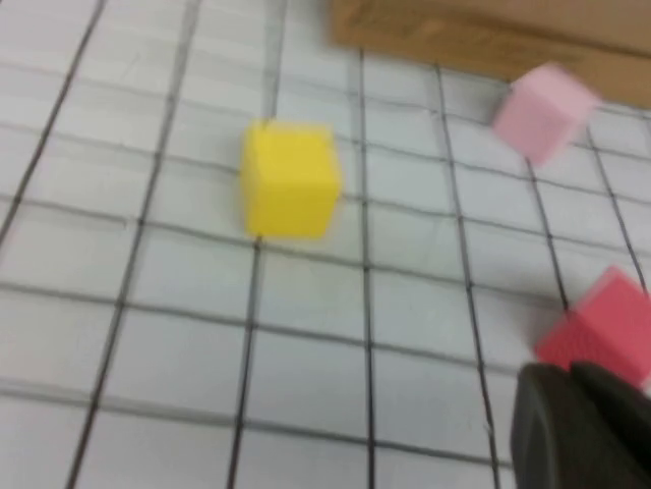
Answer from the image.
Looking at a see-through print of this image from behind, is the pink cube at pixel (x=547, y=107) to the left or right of the yellow cube at pixel (x=290, y=177)?
Answer:
left
A speaker who always confuses left and right asks for 'the left one' of the yellow cube at pixel (x=290, y=177) and the pink cube at pixel (x=547, y=107) in this picture. Which do they actually want, the pink cube at pixel (x=547, y=107) or the yellow cube at pixel (x=290, y=177)?
Answer:
the pink cube
